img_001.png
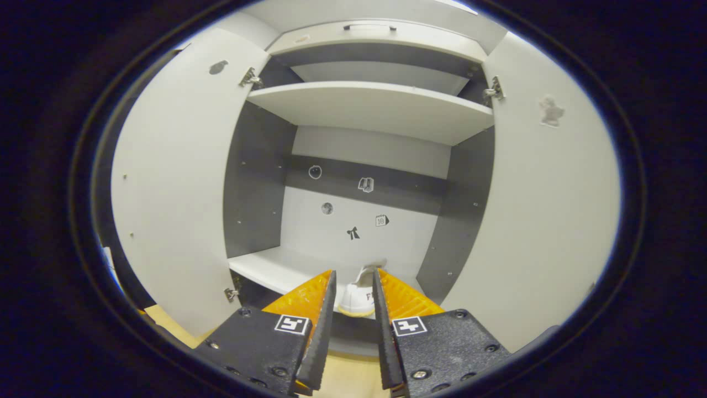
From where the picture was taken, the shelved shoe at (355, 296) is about 9.8 inches away.
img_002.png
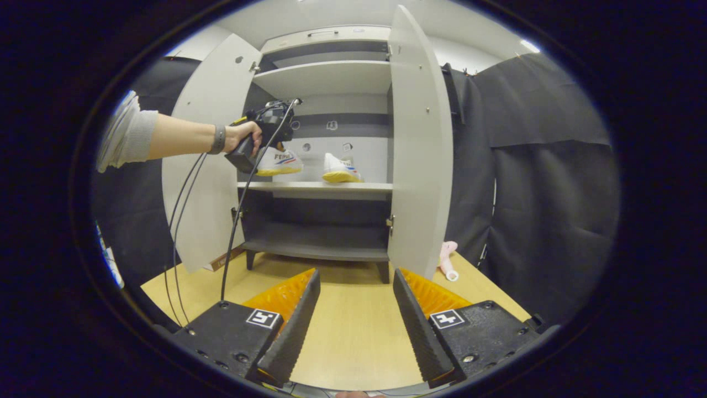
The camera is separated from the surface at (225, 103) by 12.3 inches.
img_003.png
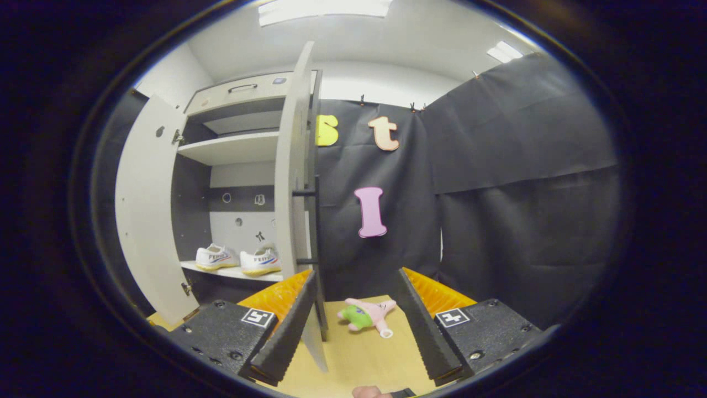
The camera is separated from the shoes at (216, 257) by 15.0 inches.
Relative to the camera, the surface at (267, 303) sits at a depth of 3.3 inches.
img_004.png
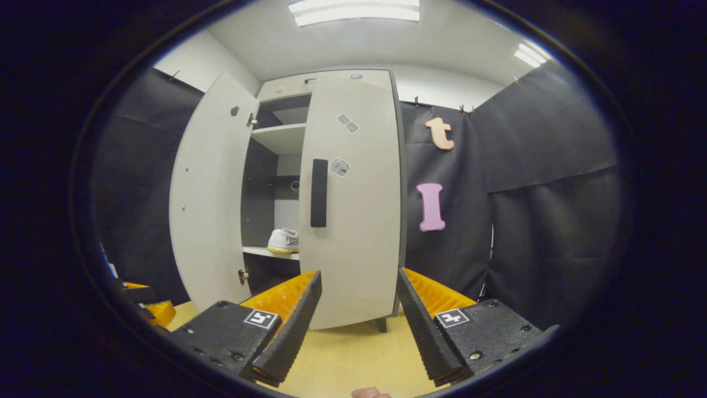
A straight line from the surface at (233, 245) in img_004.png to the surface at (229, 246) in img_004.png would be 0.9 inches long.
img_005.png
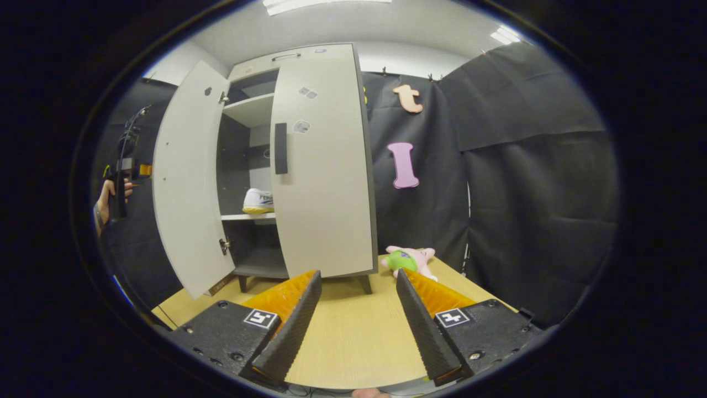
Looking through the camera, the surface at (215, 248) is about 15.5 inches away.
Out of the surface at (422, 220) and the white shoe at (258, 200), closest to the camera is the white shoe at (258, 200).
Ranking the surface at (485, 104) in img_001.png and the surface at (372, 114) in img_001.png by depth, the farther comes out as the surface at (372, 114) in img_001.png.
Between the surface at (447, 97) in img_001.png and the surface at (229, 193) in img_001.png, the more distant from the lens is the surface at (229, 193) in img_001.png.
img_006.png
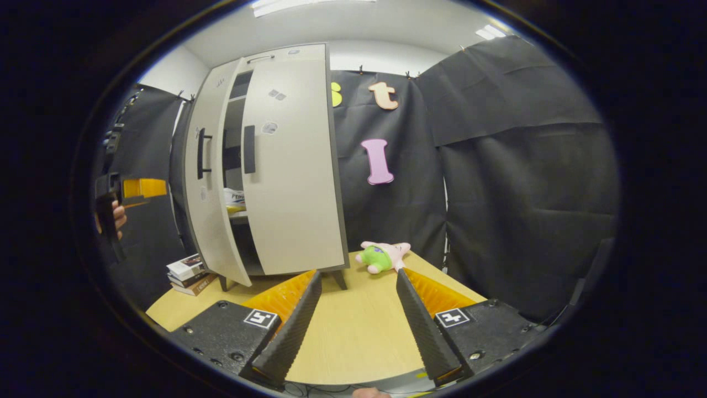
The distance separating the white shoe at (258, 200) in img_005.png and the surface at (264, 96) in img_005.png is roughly 16.1 inches.
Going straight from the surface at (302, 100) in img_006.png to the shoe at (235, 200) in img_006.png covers 15.5 inches.
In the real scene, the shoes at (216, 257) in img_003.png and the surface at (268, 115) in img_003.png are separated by 23.3 inches, point to point.
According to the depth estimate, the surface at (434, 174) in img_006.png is 42.4 inches from the camera.
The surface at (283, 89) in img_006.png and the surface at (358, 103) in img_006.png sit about 29.2 inches from each other.
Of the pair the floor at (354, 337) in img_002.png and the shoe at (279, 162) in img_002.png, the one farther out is the shoe.
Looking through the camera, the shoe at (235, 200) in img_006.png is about 17.3 inches away.
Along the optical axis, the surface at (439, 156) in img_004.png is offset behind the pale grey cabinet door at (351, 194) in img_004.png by 22.2 inches.
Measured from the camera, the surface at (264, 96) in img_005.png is 17.3 inches away.
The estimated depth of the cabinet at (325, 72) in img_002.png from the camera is 17.4 inches.
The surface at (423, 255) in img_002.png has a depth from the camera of 8.2 inches.
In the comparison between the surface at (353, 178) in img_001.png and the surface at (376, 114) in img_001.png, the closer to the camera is the surface at (376, 114) in img_001.png.
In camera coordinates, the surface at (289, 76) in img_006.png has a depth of 15.5 inches.
